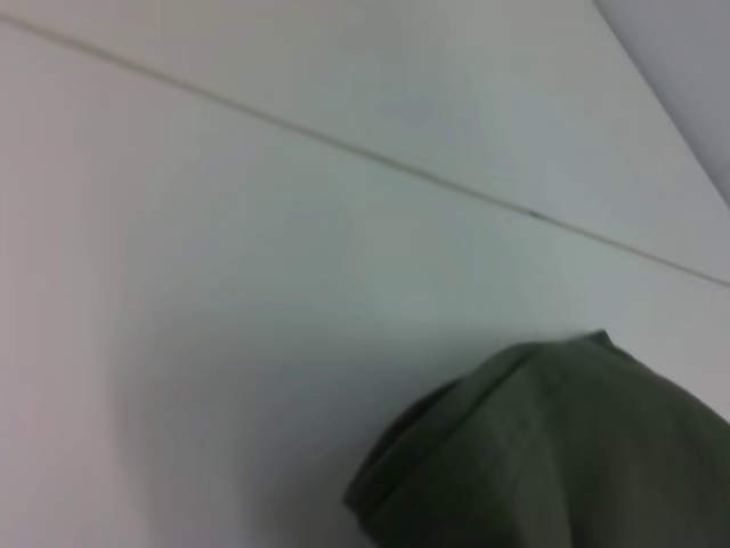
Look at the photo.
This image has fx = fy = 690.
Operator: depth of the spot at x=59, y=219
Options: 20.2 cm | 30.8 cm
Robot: 20.2 cm
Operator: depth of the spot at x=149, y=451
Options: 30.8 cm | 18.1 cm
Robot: 18.1 cm
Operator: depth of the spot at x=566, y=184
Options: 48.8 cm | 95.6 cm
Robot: 48.8 cm
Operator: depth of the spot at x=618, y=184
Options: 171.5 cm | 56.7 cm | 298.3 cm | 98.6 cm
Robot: 56.7 cm
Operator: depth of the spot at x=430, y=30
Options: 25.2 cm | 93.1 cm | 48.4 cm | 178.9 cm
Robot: 48.4 cm
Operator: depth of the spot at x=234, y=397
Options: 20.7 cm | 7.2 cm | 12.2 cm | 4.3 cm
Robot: 20.7 cm
